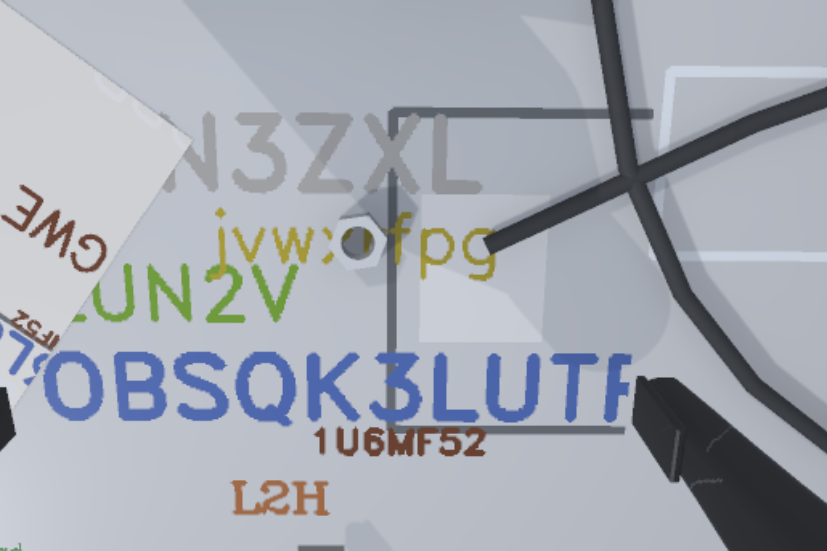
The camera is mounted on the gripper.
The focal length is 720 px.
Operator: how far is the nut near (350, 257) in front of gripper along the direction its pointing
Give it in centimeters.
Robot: approx. 7.0 cm
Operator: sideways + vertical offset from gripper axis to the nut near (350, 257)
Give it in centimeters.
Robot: 0.2 cm to the right; 0.4 cm up
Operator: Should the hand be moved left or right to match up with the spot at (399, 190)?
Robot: right
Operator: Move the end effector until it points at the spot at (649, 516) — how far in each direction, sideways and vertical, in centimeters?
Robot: 8.5 cm to the right; 7.3 cm down
